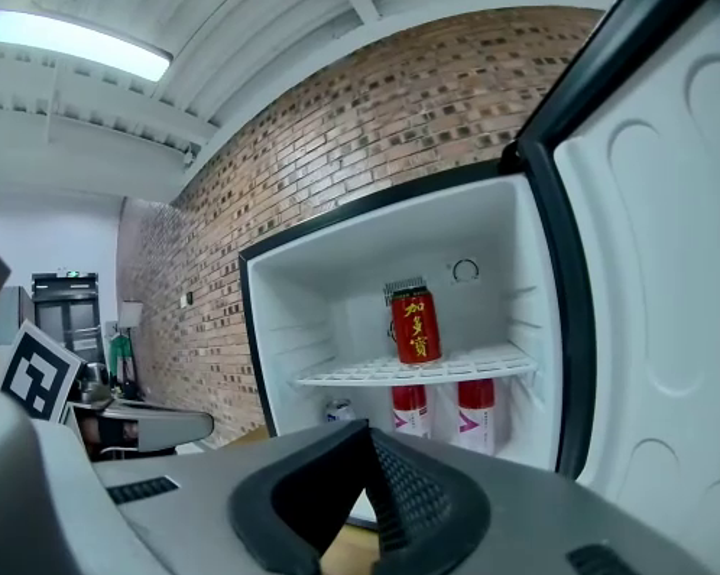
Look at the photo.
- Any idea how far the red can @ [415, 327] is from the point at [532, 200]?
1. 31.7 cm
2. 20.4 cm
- 2
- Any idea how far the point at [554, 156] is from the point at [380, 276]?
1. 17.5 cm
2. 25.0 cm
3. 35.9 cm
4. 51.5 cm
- 3
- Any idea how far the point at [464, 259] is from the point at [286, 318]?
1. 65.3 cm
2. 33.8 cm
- 2
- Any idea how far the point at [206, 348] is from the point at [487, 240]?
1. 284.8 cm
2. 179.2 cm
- 2
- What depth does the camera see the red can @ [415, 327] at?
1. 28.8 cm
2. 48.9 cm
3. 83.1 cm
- 1
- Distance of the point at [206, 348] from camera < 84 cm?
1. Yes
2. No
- 2
